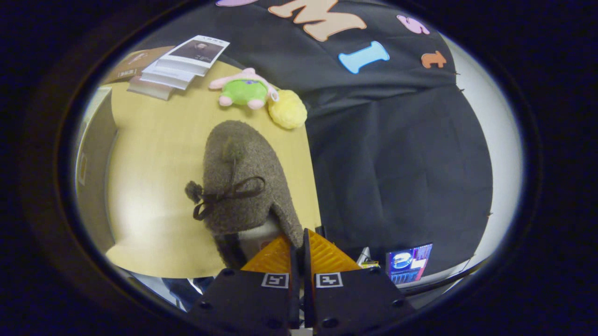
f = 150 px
Query: What's the depth to point column 390, row 108? Give it in m. A rough figure will do. Answer in JSON.
Result: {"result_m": 0.82}
Query: between point column 195, row 258 and point column 391, row 138 which is further from camera
Answer in JSON.
Result: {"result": "point column 391, row 138"}
Query: Find how much deeper point column 336, row 122 is than point column 316, row 195 in this image. Give it in m. A rough figure will do. Answer in JSON.
Result: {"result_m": 0.44}
Query: Estimate the extra distance from the camera to point column 342, row 89 compared with point column 260, row 101. Give it in m. A rough figure will do. Answer in JSON.
Result: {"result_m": 0.39}
Query: Work out how far point column 390, row 108 is from point column 195, row 258. Give it in m. A rough figure will do. Answer in JSON.
Result: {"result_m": 1.24}
